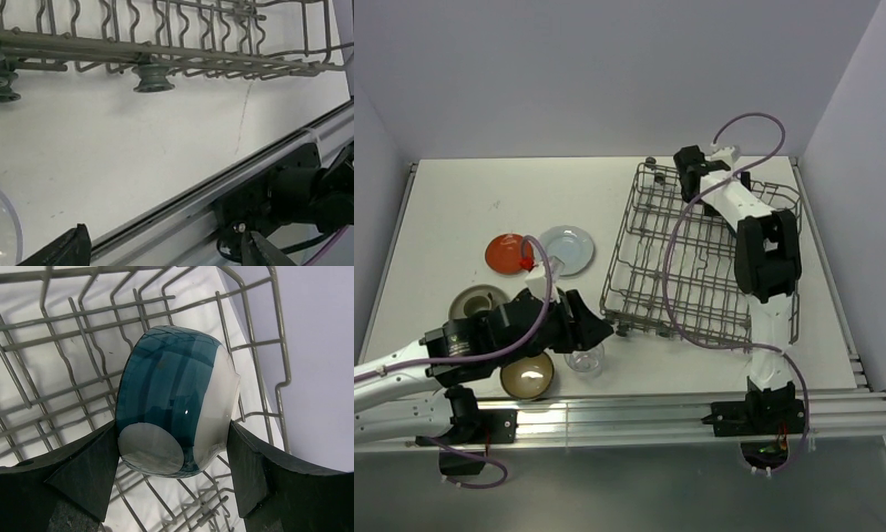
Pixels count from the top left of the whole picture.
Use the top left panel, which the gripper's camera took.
How far back from the lens is point 311,94? Give it in cm. Roughly is fine.
=> 60
please estimate depth for point 63,137
Give it in cm. Roughly is fine.
=> 36
Of point 55,125 and point 223,156, which has the smaller depth?
=> point 55,125
How much extra depth does point 73,133 have over point 73,245? Give it in cm. Roughly is fine.
=> 23
How far off is point 79,145 from whoever took this picture? Give it in cm. Roughly is fine.
=> 36
How far apart are point 73,245 and point 311,94 in real space, point to point? Give it in cm. Roughly is fine.
=> 53
